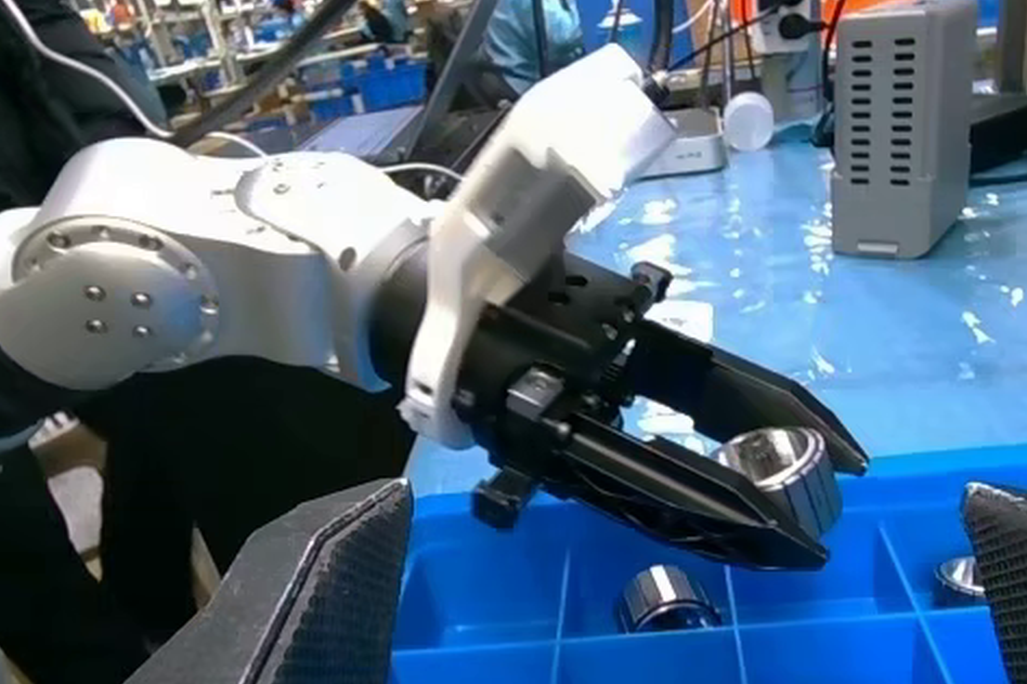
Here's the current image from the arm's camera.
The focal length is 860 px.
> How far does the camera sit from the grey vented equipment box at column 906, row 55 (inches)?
Approx. 23 in
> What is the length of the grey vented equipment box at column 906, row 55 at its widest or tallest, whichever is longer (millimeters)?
Approx. 177 mm
